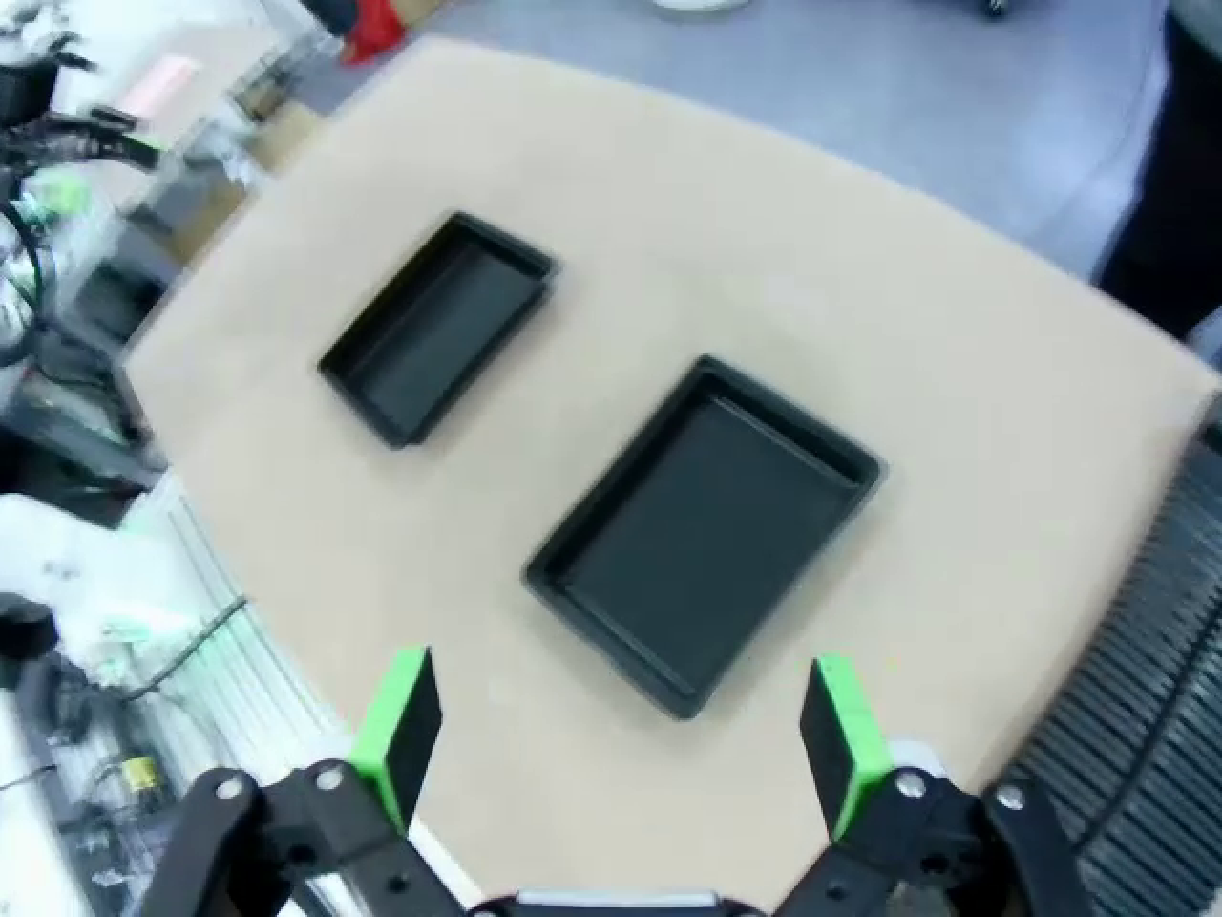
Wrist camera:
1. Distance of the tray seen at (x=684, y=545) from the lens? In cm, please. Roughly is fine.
43
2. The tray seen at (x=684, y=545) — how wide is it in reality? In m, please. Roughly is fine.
0.13
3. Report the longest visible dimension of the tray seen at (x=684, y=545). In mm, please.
187
